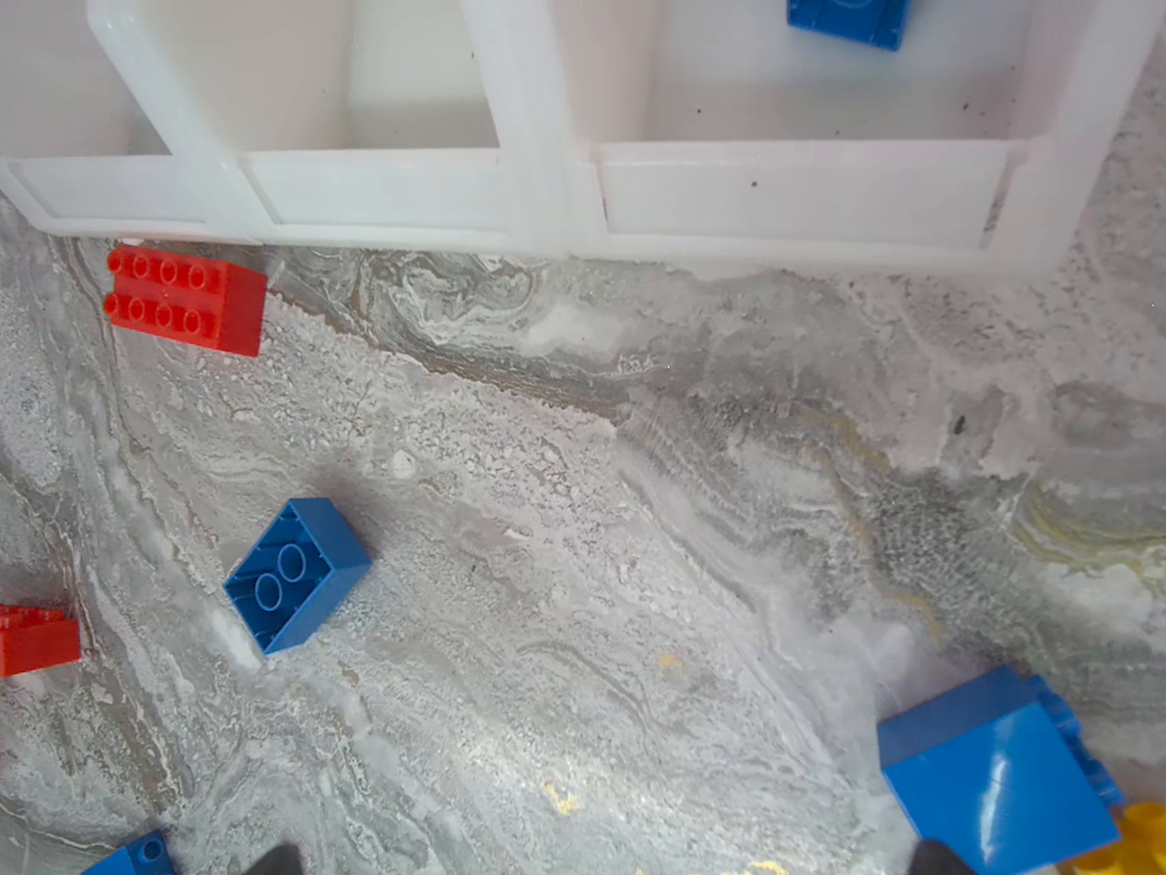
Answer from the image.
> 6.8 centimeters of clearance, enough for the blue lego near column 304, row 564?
Yes
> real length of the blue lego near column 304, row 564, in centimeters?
5
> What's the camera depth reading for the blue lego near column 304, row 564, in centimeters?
24
